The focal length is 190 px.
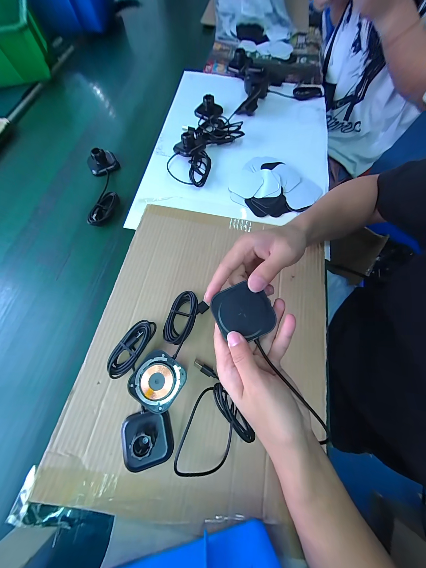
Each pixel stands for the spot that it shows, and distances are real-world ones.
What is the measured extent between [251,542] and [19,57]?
1.00 meters

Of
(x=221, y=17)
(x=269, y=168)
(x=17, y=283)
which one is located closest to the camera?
(x=17, y=283)

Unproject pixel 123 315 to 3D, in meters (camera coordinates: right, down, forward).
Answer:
(-0.138, 0.048, 0.289)

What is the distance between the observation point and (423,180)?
0.827 ft

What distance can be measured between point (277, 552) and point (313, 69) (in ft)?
3.21

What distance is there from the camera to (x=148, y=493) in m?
0.22

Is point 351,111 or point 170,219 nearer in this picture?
point 170,219

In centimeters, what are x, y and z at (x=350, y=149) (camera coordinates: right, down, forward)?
(45.2, -44.3, 61.8)

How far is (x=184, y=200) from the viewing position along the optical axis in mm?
374

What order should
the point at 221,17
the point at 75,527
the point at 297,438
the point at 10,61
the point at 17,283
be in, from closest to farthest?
the point at 297,438 → the point at 75,527 → the point at 17,283 → the point at 10,61 → the point at 221,17

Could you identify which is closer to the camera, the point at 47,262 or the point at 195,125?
the point at 47,262

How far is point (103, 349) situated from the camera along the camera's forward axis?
270 mm

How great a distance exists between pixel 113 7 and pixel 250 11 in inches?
19.86

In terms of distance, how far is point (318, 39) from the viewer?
1.889 ft

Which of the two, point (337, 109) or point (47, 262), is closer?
point (47, 262)

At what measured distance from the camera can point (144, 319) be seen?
0.28 meters

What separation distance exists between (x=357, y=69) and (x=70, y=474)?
3.216 ft

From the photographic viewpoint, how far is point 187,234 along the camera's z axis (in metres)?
0.34

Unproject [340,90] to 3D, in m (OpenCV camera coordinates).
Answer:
(0.362, -0.549, 0.532)

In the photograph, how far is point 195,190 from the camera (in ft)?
1.24

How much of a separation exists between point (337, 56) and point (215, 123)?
1.314 feet

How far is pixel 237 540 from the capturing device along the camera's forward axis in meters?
0.19

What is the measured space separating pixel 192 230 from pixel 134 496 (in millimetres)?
369
